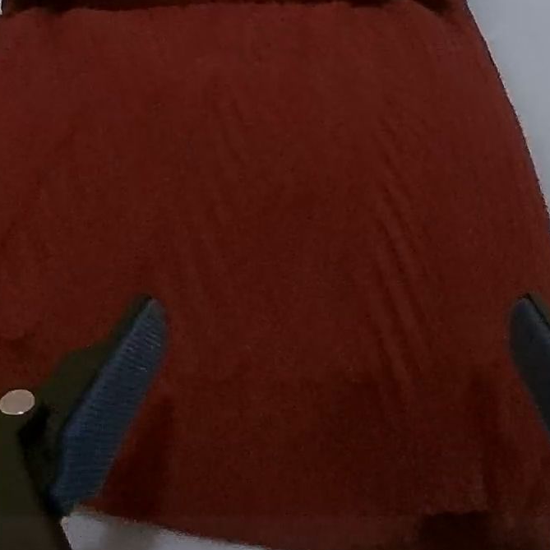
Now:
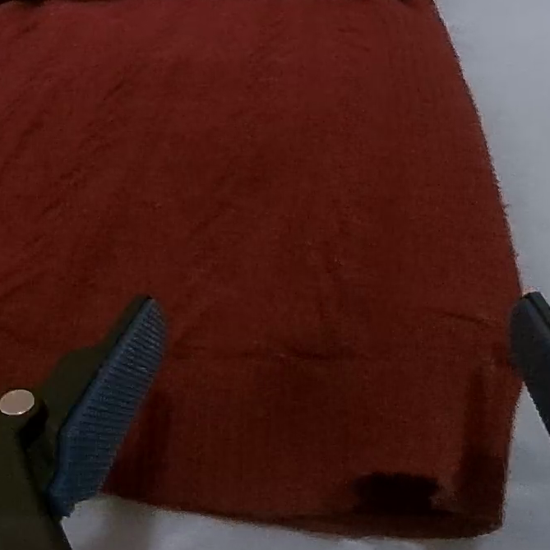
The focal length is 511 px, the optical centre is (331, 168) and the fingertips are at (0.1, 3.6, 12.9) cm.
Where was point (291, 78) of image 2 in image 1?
[325, 92]
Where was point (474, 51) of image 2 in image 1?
[514, 66]
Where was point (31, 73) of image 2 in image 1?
[57, 84]
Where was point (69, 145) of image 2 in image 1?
[102, 162]
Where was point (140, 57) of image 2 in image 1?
[168, 68]
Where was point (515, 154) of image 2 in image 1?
out of view
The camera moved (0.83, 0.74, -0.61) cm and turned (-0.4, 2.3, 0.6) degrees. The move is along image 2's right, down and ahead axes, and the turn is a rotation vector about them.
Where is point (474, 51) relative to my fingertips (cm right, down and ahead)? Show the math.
Same point in image 1: (514, 66)
Lens distortion: too large to triangulate
Depth ≈ 31.1 cm
Right of the camera ≈ 9.2 cm
Down from the camera ≈ -7.5 cm
Offset = (right, down, depth) - fingertips = (9.2, -7.5, 31.1) - (0.1, 3.6, 12.9) = (9.1, -11.1, 18.2) cm
Between the fingers? no
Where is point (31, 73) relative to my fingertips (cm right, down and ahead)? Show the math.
Same point in image 1: (57, 84)
Lens distortion: too large to triangulate
Depth ≈ 28.5 cm
Right of the camera ≈ -19.4 cm
Down from the camera ≈ -6.1 cm
Offset = (right, down, depth) - fingertips = (-19.4, -6.1, 28.5) - (0.1, 3.6, 12.9) = (-19.5, -9.7, 15.6) cm
Between the fingers? no
